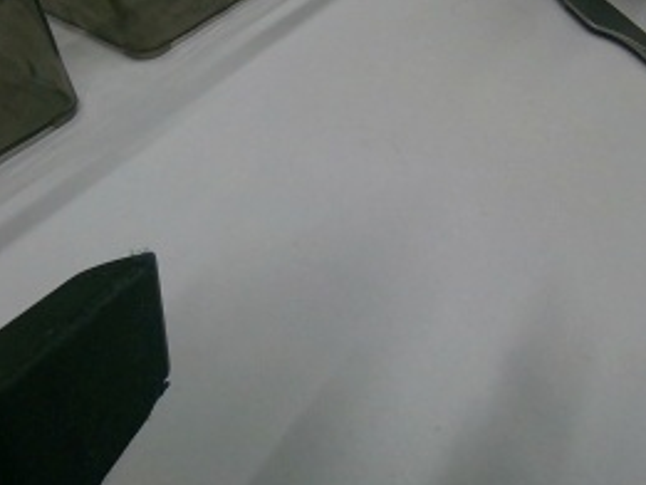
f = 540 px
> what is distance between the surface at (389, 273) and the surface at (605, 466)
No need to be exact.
Around 8 cm.
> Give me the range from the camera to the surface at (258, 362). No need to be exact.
Depth: 14 cm.
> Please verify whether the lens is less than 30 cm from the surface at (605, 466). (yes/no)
Yes.
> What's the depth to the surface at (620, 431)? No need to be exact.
Its depth is about 13 cm.
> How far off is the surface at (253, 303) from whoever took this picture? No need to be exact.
Looks like 16 cm.
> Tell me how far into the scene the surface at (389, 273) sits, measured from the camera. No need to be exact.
About 16 cm.
